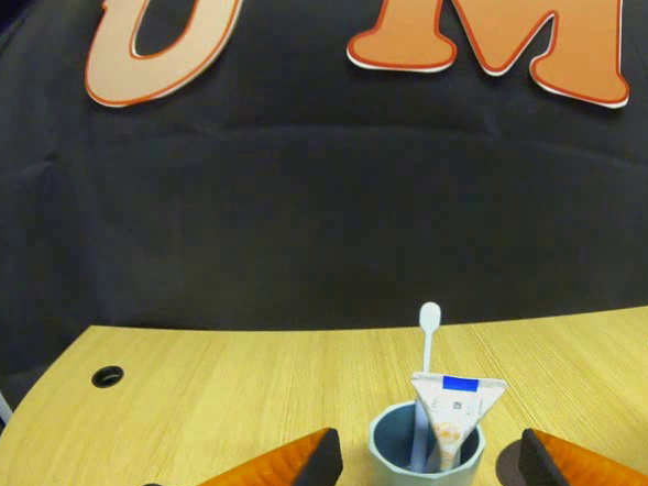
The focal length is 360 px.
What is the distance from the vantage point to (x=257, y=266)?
492 mm

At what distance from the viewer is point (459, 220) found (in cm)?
44.7

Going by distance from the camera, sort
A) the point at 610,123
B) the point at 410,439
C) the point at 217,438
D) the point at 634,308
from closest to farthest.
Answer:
the point at 410,439 → the point at 217,438 → the point at 610,123 → the point at 634,308

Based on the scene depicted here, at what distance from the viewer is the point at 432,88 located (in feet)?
1.260

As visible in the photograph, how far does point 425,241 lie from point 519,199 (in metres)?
0.151

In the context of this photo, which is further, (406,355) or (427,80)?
(406,355)

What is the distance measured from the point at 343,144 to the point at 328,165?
0.035 m

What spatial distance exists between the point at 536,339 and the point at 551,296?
0.318 feet

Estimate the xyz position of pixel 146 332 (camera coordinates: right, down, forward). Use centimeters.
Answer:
(-32.0, 15.8, 53.5)

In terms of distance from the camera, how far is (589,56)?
316mm

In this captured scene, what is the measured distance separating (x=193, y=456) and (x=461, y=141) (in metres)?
0.523

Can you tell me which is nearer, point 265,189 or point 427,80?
point 427,80

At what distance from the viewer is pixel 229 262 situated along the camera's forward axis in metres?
0.492

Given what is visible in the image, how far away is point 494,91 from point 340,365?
457 millimetres

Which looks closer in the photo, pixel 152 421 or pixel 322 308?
pixel 152 421

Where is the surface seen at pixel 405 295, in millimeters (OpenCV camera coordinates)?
(118, 87, 494)

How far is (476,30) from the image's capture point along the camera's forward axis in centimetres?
33.6

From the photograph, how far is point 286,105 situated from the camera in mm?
410

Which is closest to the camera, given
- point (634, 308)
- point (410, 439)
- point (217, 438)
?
point (410, 439)

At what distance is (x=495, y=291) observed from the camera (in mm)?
481

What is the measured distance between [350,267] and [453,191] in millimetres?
183

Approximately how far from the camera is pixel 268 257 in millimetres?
486

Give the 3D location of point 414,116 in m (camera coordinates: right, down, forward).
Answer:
(0.101, -0.183, 0.401)
